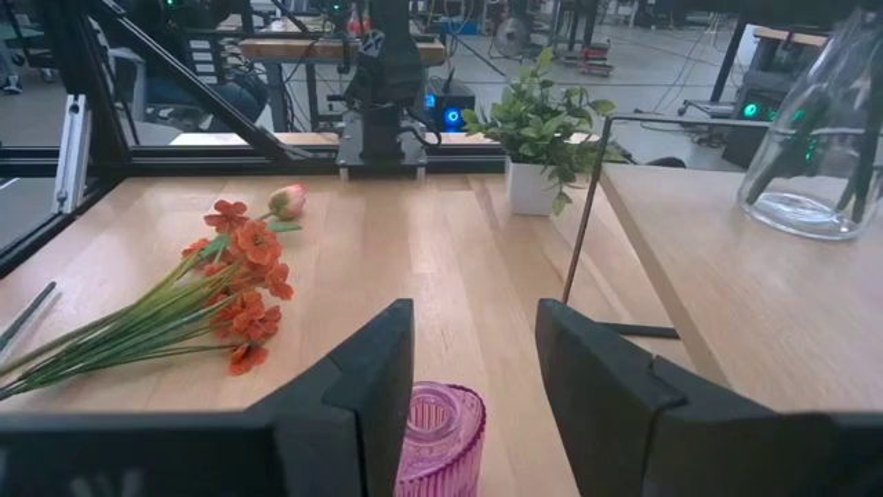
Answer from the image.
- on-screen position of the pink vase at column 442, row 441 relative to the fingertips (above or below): Below.
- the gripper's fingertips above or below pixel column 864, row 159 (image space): Below.
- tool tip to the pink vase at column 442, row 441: 119 millimeters.
